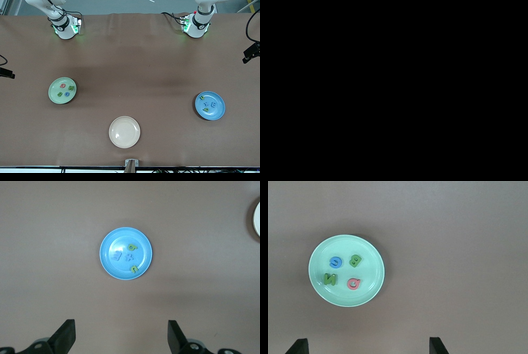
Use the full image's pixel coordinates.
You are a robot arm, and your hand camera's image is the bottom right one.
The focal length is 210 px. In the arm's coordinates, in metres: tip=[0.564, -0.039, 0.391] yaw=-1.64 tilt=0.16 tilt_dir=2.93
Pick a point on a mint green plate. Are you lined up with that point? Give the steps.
Mint green plate: at (371, 266)
Spot straight below the gripper: (380, 249)
Error right in the picture ≈ -0.025 m
Error up in the picture ≈ -0.044 m
Picture right, in the arm's axes = (cos(yaw), sin(yaw)) = (cos(-1.64), sin(-1.64)) = (-0.069, -0.998)
Picture up, in the arm's axes = (-sin(yaw), cos(yaw)) = (0.998, -0.069)
Move = error right × picture right + error up × picture up = -0.025 × (-0.069, -0.998) + (-0.044) × (0.998, -0.069) = (-0.042, 0.028) m
Goal = tip + move = (0.564, -0.039) + (-0.042, 0.028) = (0.522, -0.011) m
Distance to move = √((-0.042)² + 0.028²) = 0.050 m
Lined up (within 0.02 m)? 0.050 ≥ 0.02, so no
